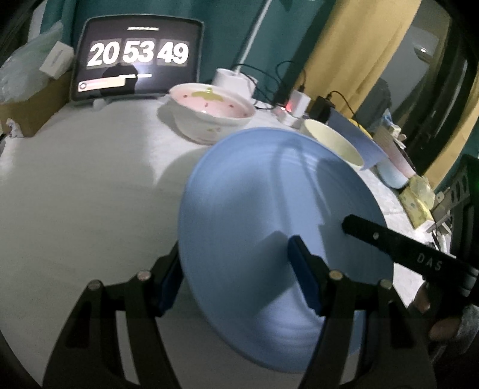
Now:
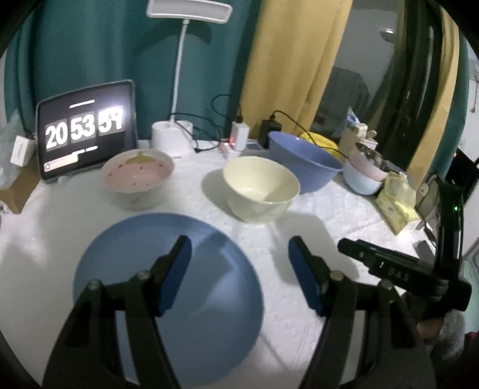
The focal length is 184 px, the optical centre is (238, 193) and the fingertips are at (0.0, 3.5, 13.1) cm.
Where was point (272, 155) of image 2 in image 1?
[335, 127]
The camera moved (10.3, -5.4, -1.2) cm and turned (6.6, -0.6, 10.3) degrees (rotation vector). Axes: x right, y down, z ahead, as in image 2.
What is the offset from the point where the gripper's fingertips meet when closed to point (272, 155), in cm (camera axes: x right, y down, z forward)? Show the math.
Match in image 1: (335, 127)
Lens distortion: too large to triangulate
Estimated depth ≈ 32.5 cm
Right of the camera ≈ 6.3 cm
Down from the camera ≈ -6.8 cm
Offset = (right, down, depth) - fingertips = (6.3, -6.8, 32.5) - (0.0, 3.5, 13.1) = (6.3, -10.3, 19.4) cm
Between the fingers? no
